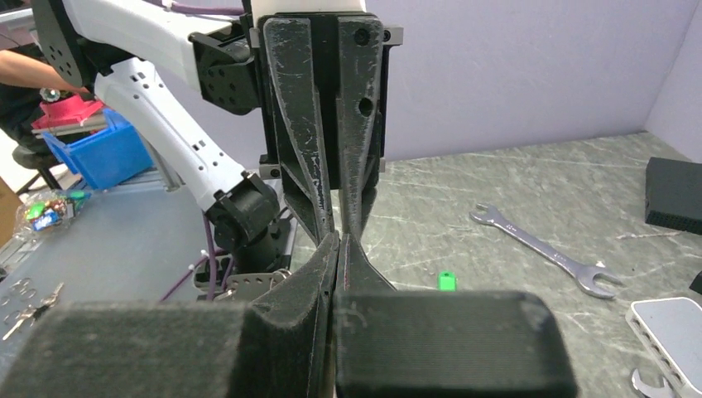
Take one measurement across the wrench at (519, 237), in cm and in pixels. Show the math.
Actual size ≈ 19.6 cm
Edge pixels: (471, 211), (595, 280)
Apparent size = √((595 − 471)² + (280 − 211)²) = 142 px
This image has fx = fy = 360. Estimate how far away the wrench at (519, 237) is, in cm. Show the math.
Depth = focal length × actual size / apparent size = 360 × 19.6 / 142 = 49.7 cm
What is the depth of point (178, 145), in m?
0.434
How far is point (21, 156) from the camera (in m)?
1.374
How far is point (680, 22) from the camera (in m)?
0.632
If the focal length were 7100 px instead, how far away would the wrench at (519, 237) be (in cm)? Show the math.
Depth = focal length × actual size / apparent size = 7100 × 19.6 / 142 = 980.0 cm
